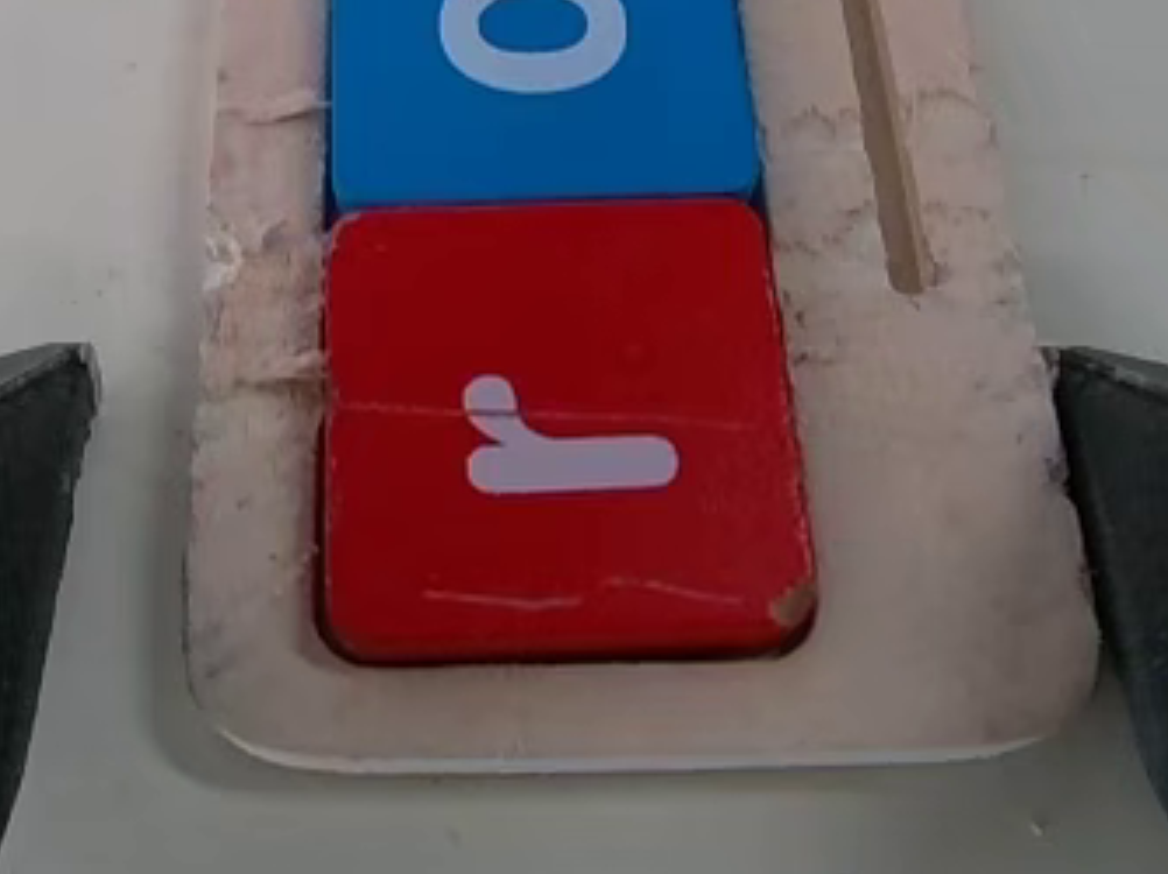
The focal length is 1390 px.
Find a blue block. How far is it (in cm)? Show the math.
Location: (533, 29)
Edges: (335, 45), (741, 30)
Size in pixels = √((741 - 335)² + (45 - 30)²) = 406 px
Physical size ≈ 3.1 cm
Depth = focal length · physical size / size in pixels = 1390 · 3.1 / 406 = 10.6 cm
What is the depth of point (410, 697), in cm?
8.8
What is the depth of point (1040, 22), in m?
0.12
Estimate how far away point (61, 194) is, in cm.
11.5
